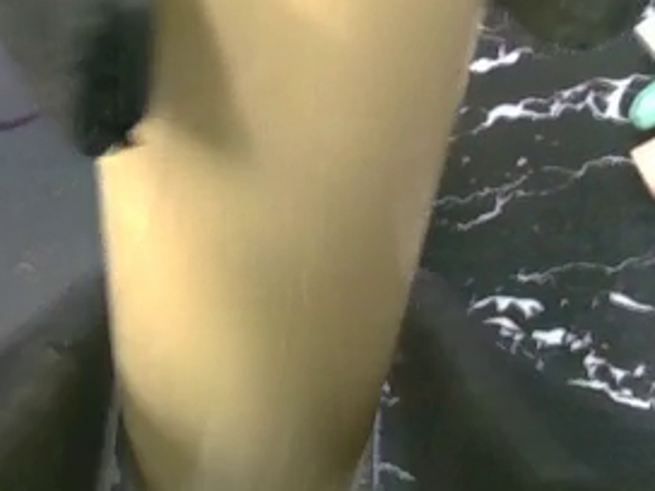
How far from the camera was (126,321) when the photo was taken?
0.315ft

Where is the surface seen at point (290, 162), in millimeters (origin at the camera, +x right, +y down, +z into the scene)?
(-3, -7, 73)

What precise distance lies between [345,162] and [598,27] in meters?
0.02

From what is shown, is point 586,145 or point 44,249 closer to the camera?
point 586,145

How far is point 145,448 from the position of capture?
111 mm

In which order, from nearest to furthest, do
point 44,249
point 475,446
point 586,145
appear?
point 475,446
point 586,145
point 44,249

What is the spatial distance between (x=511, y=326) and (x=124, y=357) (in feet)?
1.25

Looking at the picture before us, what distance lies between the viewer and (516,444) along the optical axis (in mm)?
84

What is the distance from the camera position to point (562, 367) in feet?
1.47

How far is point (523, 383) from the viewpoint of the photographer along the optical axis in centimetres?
9.9

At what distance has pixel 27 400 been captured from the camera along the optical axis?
9.3cm

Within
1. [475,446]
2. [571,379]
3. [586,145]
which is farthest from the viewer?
[586,145]

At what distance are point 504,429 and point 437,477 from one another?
0.107 feet

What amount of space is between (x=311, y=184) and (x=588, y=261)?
406mm

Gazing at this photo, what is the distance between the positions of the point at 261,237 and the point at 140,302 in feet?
0.06

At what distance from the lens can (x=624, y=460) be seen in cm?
7.8

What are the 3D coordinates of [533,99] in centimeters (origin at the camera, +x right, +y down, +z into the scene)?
(10.8, -7.7, 50.2)

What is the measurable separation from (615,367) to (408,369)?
0.32 meters

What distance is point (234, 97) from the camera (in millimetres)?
69

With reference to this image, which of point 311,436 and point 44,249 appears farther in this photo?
point 44,249

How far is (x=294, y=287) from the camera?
84 millimetres

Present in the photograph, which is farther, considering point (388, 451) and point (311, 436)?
point (388, 451)

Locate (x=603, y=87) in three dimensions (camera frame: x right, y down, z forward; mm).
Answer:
(141, -81, 488)
